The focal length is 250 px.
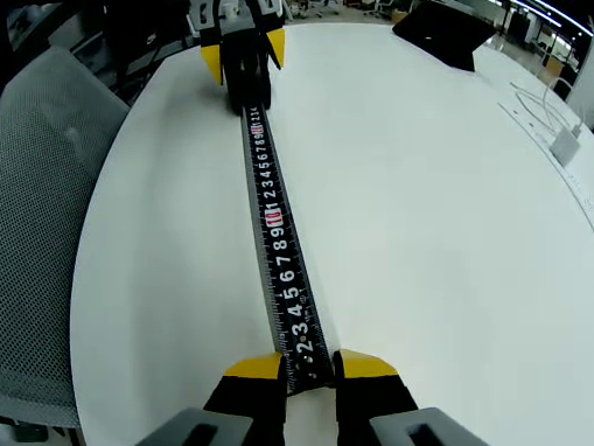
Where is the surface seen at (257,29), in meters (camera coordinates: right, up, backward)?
(-0.042, 0.199, -0.195)

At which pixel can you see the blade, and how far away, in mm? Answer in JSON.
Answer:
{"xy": [271, 218], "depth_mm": 160}

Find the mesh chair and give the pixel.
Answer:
[14,218]

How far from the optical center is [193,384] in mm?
114

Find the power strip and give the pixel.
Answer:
[568,151]

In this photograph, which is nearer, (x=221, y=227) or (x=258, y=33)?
(x=221, y=227)

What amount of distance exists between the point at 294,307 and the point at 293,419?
2.56 inches

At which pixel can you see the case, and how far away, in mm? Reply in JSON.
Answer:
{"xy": [244, 78], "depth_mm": 209}

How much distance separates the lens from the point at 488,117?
0.244 m

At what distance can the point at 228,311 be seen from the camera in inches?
5.47

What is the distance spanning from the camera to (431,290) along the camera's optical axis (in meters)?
0.136

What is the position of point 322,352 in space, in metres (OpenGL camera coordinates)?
(0.012, -0.063, -0.110)

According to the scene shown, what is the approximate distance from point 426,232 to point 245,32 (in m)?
0.247

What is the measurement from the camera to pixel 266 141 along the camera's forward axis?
203mm

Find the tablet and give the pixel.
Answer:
[440, 32]

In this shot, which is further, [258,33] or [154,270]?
[258,33]

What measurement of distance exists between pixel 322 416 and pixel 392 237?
120 millimetres

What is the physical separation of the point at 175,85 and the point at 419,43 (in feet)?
1.621

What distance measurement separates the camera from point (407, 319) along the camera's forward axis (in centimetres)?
12.8

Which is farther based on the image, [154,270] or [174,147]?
[174,147]

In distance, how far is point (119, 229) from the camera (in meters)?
0.179

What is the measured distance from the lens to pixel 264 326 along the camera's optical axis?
5.23 inches
